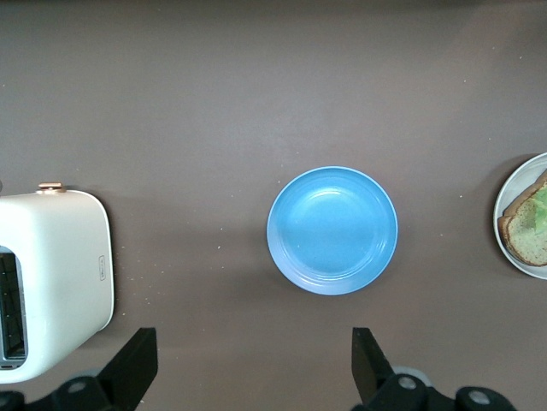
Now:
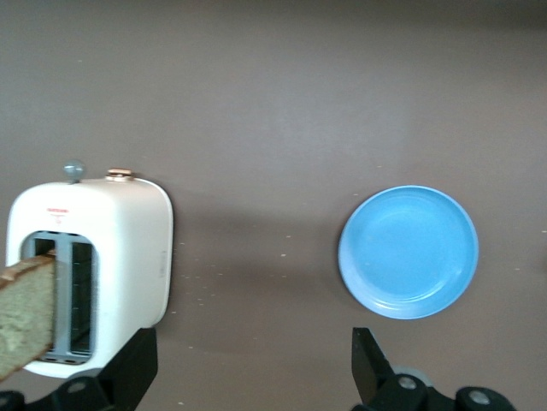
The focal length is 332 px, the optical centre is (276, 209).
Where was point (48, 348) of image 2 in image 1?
out of view
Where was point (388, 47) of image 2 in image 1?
[290, 40]
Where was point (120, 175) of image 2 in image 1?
[50, 189]
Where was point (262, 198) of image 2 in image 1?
[192, 195]
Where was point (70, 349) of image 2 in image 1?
[6, 355]
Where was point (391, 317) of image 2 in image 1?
[327, 294]
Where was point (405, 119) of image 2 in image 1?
[316, 105]
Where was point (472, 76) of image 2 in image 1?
[372, 58]
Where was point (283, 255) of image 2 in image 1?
[219, 247]
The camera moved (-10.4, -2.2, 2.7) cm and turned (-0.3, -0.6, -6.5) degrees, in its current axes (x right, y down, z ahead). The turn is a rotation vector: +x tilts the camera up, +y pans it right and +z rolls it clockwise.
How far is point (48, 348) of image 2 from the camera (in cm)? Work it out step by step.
In image 1: out of view, so can't triangulate
Depth by eye ≈ 37.1 cm
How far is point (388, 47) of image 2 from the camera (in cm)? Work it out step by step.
In image 1: (290, 40)
Lens distortion: small
With the camera's turn undone = (290, 40) rotated by (0.3, 0.6, 6.5) degrees = (313, 41)
Disparity in x = 313 − 388 = -75 px
Pixels from centre = 313 − 276 = 37 px
Depth = (focal length × move right − pixels from centre × move ahead) ÷ disparity = (332 × (-10.4) − 37 × 2.7) ÷ (-75) = (-3452.8 − 99.9) ÷ (-75) = -3552.7 ÷ (-75) = 47.4 cm
